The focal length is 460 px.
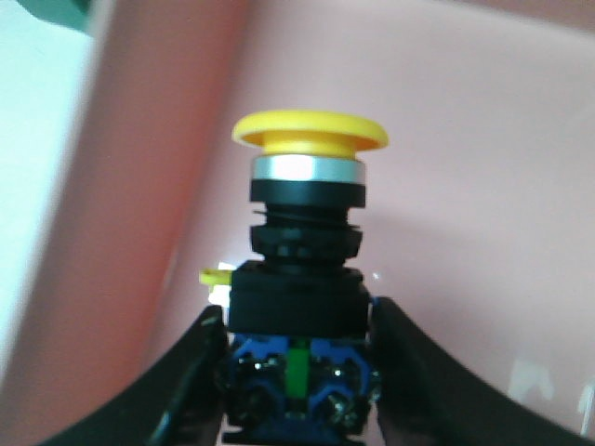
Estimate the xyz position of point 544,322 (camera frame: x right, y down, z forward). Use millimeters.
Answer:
(120, 53, 222)

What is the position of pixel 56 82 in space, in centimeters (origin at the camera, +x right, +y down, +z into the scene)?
(-13.8, -7.5, 26.7)

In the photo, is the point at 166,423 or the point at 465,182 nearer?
the point at 166,423

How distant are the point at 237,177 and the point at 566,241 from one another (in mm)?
168

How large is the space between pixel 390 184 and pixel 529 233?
7.2cm

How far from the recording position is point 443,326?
22.4 centimetres

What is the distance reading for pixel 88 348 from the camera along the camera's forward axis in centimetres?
18.3

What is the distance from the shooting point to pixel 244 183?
0.243m

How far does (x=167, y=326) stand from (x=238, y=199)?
7.4 cm

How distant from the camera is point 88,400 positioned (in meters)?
0.194

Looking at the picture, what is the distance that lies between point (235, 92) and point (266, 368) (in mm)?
184

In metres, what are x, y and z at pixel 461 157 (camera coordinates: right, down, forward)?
(0.086, -0.028, 0.238)

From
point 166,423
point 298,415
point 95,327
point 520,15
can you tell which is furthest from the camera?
point 520,15

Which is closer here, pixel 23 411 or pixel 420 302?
pixel 23 411

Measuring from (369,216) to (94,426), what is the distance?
0.184 m

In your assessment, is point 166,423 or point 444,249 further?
point 444,249

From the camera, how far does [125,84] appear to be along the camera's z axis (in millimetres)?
163

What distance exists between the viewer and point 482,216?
0.760 ft

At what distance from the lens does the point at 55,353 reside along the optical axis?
16.3 cm

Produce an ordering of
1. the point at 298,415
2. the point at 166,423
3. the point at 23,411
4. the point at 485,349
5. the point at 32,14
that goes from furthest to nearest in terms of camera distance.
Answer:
the point at 32,14
the point at 485,349
the point at 23,411
the point at 298,415
the point at 166,423

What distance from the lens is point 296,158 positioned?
0.102m

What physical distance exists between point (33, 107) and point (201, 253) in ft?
0.435

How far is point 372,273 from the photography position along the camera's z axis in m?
0.230
